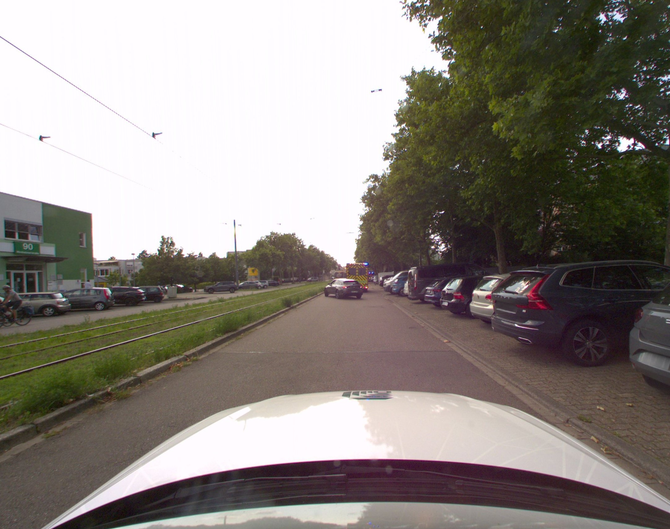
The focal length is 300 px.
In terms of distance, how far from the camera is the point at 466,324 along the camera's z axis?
8.62 m

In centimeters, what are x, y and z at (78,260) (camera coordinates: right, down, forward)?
(-2666, -29, 3428)

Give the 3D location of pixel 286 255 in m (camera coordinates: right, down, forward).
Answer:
(-11.42, -2.01, 75.08)

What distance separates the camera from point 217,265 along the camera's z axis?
57361 millimetres

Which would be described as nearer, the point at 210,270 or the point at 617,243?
the point at 617,243

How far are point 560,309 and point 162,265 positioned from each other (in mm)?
45815

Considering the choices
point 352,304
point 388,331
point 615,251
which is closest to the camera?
point 388,331

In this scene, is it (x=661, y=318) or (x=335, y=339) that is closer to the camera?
(x=661, y=318)

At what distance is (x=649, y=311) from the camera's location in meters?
2.97

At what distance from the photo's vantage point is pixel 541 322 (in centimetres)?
453

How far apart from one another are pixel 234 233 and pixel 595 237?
150 ft

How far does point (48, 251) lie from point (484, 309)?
1530 inches

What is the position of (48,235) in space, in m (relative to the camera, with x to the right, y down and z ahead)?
(-26.95, -2.63, 31.43)

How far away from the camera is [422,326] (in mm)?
9136

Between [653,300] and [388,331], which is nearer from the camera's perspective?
[653,300]

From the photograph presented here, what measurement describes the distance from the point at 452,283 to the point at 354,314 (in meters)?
4.05

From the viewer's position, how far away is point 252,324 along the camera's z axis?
31.2ft

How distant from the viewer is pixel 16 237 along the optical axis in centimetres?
3224

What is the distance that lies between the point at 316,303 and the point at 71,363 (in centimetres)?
1209

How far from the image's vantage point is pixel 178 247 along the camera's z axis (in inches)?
1794

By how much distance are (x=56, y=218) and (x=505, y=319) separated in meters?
40.8

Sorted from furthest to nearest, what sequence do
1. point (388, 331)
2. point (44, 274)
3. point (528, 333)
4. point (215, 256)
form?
1. point (215, 256)
2. point (44, 274)
3. point (388, 331)
4. point (528, 333)

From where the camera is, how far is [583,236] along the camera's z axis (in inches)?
885
